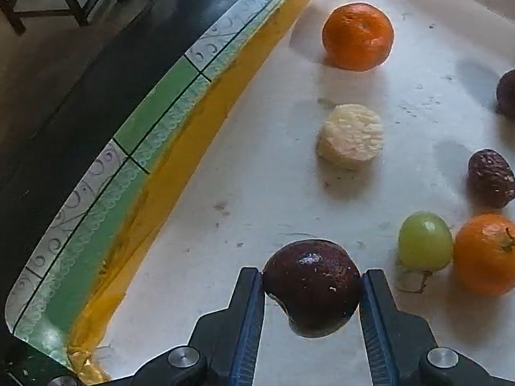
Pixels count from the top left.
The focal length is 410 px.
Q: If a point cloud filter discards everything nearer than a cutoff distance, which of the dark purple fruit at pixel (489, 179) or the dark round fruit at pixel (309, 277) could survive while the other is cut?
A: the dark purple fruit
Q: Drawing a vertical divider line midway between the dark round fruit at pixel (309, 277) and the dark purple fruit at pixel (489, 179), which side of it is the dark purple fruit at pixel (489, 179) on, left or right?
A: right
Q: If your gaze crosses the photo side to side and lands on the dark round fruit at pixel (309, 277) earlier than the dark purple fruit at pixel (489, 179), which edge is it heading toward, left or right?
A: right
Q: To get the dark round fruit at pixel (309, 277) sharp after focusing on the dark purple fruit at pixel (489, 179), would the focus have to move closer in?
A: yes
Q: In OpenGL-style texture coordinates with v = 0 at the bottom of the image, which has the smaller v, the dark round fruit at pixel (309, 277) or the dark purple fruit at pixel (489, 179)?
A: the dark round fruit
